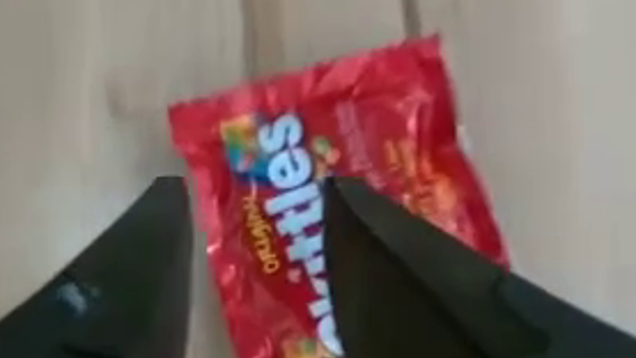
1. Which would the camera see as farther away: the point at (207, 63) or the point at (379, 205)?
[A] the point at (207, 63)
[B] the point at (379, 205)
[A]
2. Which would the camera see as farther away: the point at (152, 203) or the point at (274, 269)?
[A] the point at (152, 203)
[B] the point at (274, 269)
[B]
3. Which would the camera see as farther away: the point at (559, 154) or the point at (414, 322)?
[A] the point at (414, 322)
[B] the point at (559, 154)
[B]
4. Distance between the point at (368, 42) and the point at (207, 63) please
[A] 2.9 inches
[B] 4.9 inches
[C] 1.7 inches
[C]
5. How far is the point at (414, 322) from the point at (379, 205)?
0.9 inches
